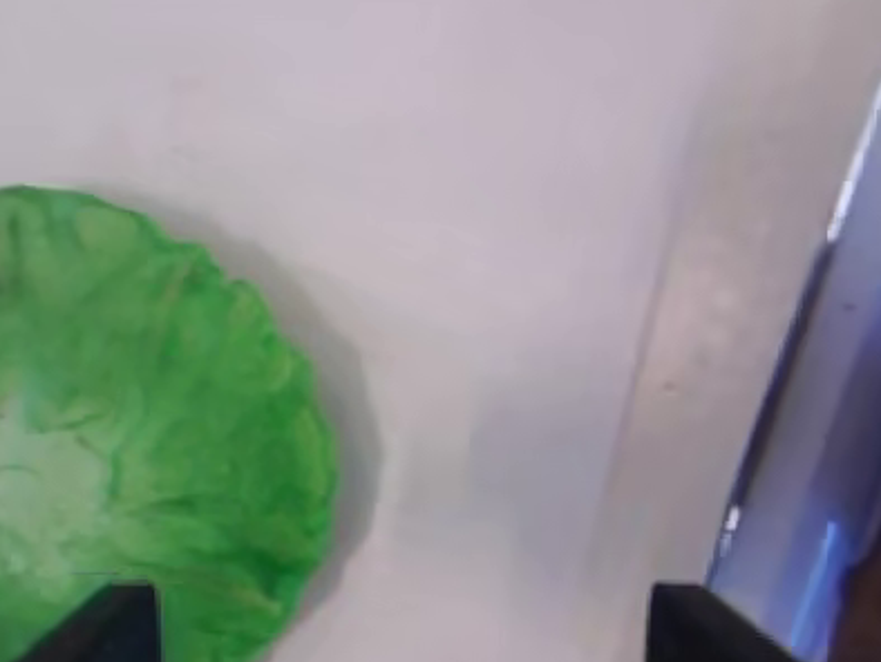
(1) How far should I advance the hand so its fingertips are level with the lettuce near (x=52, y=446)?
Solution: 0.102 m
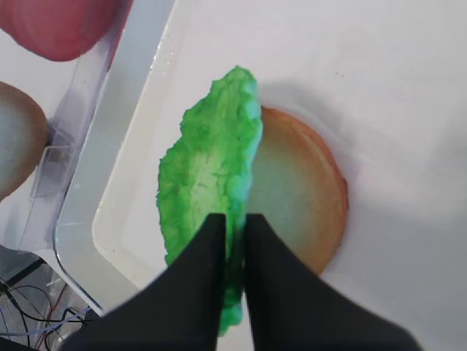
(2) How far should I advance the hand so its fingertips are level with the lettuce near (x=208, y=183)?
Solution: 0.019 m
